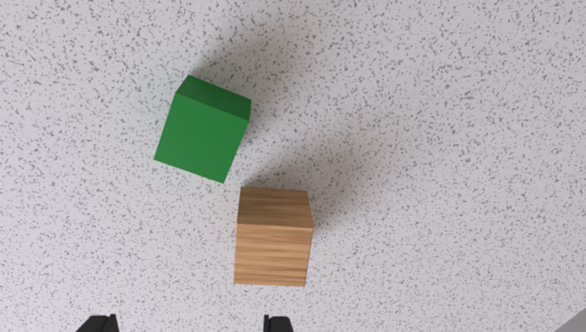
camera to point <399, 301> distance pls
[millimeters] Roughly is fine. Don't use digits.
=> three hundred twenty-one millimetres
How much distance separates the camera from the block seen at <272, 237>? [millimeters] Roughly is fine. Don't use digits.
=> two hundred thirty-seven millimetres
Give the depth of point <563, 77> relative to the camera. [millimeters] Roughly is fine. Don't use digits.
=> two hundred fifty-one millimetres
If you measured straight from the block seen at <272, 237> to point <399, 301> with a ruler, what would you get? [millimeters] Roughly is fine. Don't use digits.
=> one hundred forty-one millimetres
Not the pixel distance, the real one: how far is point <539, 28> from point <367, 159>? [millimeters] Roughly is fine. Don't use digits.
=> one hundred twenty-two millimetres
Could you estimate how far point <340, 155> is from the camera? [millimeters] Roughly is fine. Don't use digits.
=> two hundred sixty-five millimetres
